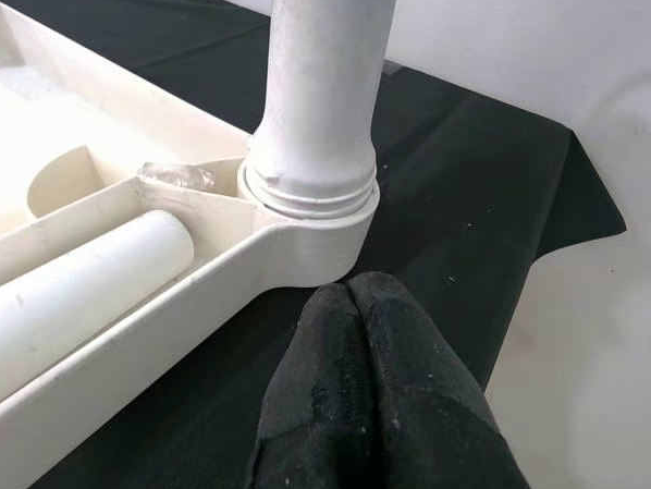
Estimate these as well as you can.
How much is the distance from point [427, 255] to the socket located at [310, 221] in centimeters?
8.5 cm
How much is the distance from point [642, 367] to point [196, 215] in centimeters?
48.8 cm
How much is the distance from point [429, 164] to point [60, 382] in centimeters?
25.6 cm
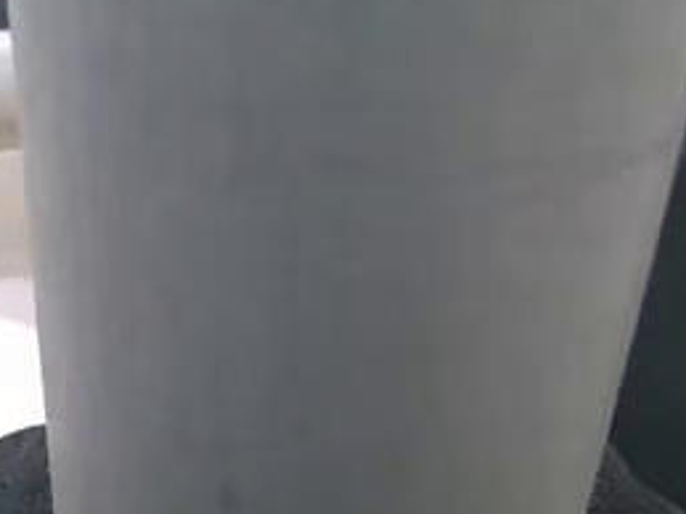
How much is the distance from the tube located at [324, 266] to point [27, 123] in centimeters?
2.0 cm
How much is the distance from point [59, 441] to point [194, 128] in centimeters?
2.2 cm
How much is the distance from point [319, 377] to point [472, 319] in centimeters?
0.8 cm
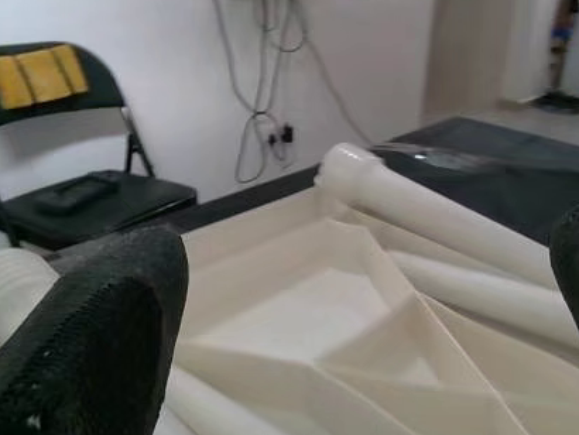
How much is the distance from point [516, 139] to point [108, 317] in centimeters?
91.1 cm
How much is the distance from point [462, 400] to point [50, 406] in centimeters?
27.5 cm
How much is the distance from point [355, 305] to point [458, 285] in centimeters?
7.5 cm
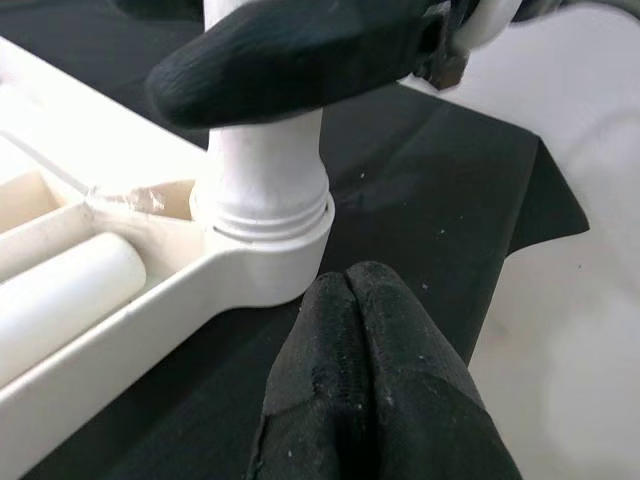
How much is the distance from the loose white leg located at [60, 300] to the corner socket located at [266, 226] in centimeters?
7.8 cm
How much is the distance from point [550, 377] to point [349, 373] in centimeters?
54.5 cm
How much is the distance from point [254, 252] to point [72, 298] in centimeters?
6.7 cm
